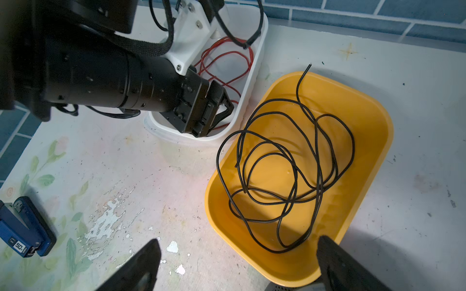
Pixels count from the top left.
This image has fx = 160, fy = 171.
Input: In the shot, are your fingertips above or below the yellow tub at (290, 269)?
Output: Above
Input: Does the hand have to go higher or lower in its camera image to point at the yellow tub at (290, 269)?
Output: Down
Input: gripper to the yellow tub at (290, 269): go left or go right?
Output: Right
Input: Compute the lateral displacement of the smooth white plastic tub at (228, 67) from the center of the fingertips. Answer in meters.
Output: Left 0.012 meters
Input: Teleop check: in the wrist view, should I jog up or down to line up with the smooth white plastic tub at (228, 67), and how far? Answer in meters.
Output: Up 0.082 meters
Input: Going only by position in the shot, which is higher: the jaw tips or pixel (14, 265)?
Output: The jaw tips
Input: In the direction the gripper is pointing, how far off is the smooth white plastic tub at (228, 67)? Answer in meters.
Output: 0.323 meters
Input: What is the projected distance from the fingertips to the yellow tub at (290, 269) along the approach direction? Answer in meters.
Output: 0.058 meters
